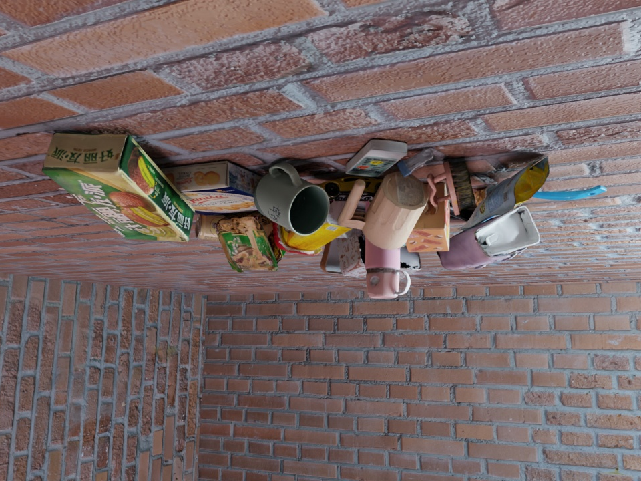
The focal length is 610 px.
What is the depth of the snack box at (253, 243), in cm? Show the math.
Edge pixels: (224, 252), (282, 252)
Real span across the view ≈ 11.3 cm
Apparent span = 282 - 224 = 58 px
Depth = focal length · real span / apparent span = 610 · 11.3 / 58 = 118.8 cm
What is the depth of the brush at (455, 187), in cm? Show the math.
Edge pixels: (443, 161), (476, 206)
Real span across the view ≈ 9.0 cm
Apparent span = √((476 - 443)² + (206 - 161)²) = 56 px
Depth = focal length · real span / apparent span = 610 · 9.0 / 56 = 98.0 cm
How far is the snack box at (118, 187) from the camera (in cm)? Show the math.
Edge pixels: (55, 133), (187, 241)
Real span across the view ≈ 25.5 cm
Apparent span = √((187 - 55)² + (241 - 133)²) = 171 px
Depth = focal length · real span / apparent span = 610 · 25.5 / 171 = 91.0 cm
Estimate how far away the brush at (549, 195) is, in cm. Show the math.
Edge pixels: (474, 196), (604, 192)
Real span across the view ≈ 22.4 cm
Apparent span = √((604 - 474)² + (196 - 192)²) = 130 px
Depth = focal length · real span / apparent span = 610 · 22.4 / 130 = 105.1 cm
